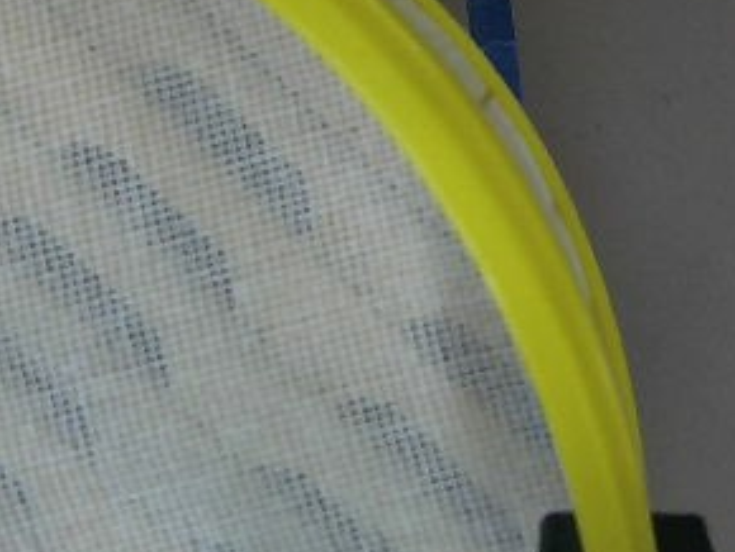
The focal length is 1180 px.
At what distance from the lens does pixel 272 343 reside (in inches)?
6.59

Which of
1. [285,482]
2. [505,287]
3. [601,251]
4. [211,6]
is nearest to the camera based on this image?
[505,287]

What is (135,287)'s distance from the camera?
0.555 feet

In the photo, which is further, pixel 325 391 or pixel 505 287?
pixel 325 391

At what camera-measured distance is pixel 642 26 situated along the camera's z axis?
261 mm

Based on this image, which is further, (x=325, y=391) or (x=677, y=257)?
(x=677, y=257)

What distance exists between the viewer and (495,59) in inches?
10.36

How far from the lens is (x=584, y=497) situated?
0.122 metres

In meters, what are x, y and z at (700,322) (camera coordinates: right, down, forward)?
(0.079, 0.012, 0.276)

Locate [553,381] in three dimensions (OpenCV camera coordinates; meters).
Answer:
(0.019, 0.011, 0.119)

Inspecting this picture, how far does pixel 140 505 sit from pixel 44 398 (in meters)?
0.020

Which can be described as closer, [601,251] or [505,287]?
[505,287]

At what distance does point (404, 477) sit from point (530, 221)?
62mm

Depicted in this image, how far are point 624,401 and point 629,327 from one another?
0.501 ft

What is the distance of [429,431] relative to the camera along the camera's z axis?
6.49 inches

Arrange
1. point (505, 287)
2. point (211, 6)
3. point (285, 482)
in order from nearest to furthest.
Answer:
point (505, 287) → point (211, 6) → point (285, 482)

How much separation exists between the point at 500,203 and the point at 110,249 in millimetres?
71

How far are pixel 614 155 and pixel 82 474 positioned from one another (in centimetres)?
14.3

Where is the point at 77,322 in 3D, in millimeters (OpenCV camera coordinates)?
(-40, 6, 172)

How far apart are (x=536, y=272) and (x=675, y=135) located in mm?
163

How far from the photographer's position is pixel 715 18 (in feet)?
0.857

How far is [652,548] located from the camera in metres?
0.126

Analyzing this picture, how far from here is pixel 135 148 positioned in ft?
0.531
